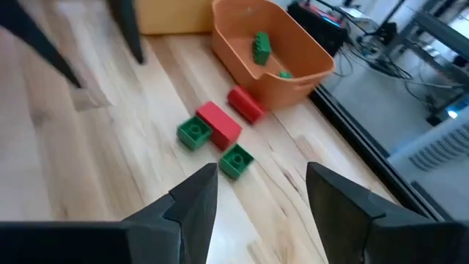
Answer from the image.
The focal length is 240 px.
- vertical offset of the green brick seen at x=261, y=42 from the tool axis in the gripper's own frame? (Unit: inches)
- up: 2.3 inches
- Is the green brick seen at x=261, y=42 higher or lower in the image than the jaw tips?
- higher
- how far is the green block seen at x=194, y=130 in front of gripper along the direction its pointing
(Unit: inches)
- around 7.6 inches
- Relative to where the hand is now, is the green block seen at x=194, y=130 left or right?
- left
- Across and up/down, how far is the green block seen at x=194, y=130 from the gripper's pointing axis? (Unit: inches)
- left: 2.7 inches, down: 2.0 inches
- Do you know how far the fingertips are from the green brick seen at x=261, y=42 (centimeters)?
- around 37.9 centimeters
